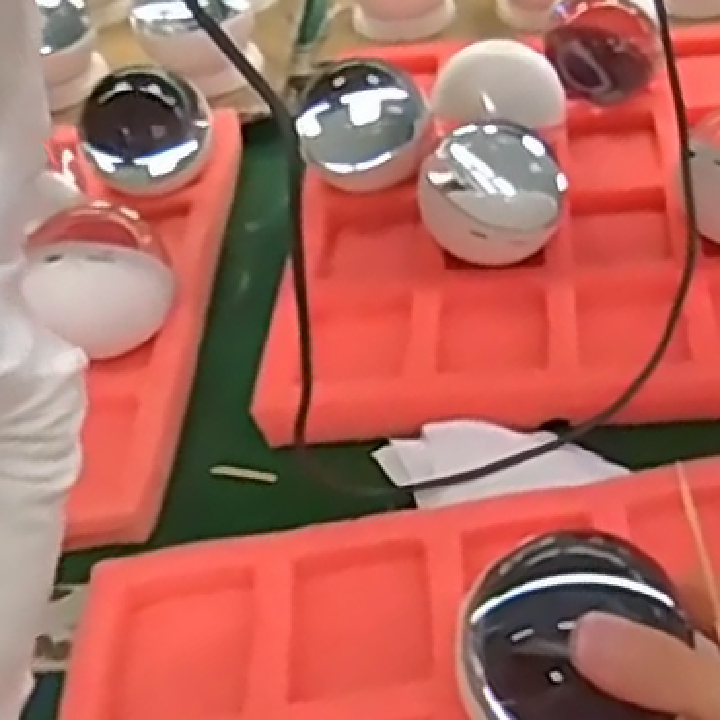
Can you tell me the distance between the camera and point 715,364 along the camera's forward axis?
55.8 centimetres

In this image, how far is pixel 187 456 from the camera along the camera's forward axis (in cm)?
61.3

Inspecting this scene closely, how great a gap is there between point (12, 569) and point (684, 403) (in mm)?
393

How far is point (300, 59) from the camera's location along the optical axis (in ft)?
2.736

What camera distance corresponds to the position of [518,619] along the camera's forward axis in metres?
0.391

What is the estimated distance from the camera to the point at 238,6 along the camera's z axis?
80.6 centimetres

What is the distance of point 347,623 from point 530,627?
11.4 centimetres

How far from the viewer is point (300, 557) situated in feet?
1.678

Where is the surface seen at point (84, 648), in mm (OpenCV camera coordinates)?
(-104, 110, 501)

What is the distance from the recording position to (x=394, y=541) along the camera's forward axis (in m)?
0.510

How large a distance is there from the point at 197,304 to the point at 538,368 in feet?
0.642

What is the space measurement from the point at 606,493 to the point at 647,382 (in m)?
0.076

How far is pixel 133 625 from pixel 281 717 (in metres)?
0.074

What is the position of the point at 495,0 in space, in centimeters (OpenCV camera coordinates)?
(9.6, -25.8, 83.6)

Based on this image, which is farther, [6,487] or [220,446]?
[220,446]

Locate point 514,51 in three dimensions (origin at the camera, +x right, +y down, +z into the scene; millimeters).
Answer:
(87, -175, 661)

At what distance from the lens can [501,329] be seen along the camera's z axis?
60.0 centimetres

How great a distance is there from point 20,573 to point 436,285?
0.420 meters

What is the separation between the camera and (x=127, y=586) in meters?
0.513
